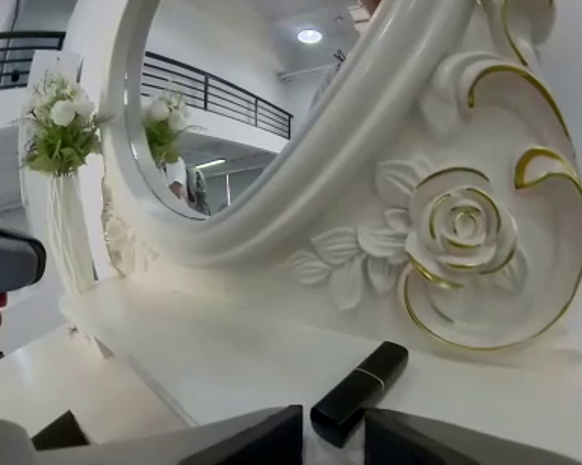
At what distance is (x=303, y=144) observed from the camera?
154mm

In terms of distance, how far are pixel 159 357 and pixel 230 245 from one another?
110mm

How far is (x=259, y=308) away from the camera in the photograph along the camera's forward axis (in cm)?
21.9

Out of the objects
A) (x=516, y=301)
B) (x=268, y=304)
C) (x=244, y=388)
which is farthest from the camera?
(x=268, y=304)

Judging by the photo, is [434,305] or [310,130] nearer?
[434,305]

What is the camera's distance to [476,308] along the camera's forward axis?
0.104 m

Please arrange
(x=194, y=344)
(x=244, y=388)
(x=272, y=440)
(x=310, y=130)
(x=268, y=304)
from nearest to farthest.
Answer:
(x=272, y=440) < (x=244, y=388) < (x=310, y=130) < (x=194, y=344) < (x=268, y=304)

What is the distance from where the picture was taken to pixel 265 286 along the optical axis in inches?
8.26

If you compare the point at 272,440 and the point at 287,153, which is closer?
the point at 272,440

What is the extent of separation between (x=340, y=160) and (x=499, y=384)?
18.0 cm

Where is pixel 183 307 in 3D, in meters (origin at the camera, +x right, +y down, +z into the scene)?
(-0.131, 0.083, 0.258)

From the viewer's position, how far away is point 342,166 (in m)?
0.143

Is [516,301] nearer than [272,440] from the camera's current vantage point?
No

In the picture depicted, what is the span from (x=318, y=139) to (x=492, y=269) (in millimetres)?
130

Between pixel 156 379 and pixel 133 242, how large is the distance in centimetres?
29.8

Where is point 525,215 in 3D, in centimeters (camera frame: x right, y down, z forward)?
(12.4, -1.9, 8.8)

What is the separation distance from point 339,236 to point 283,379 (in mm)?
108

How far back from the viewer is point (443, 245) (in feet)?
0.349

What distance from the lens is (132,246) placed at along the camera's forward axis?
369mm

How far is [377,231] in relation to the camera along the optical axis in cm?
14.6

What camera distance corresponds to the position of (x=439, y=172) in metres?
0.113

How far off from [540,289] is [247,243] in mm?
212

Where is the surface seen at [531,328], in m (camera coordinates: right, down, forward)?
(0.145, 0.049, 0.083)
